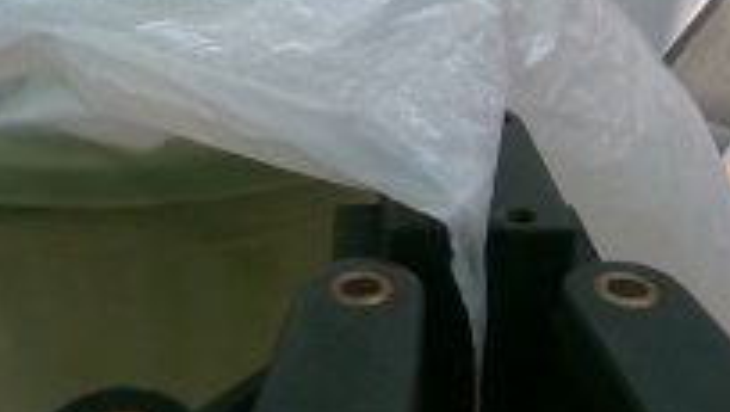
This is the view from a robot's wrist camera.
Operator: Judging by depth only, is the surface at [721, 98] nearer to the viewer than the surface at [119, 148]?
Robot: nope
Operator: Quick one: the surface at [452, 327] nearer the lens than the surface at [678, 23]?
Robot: yep
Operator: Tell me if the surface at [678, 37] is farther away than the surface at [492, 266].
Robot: yep
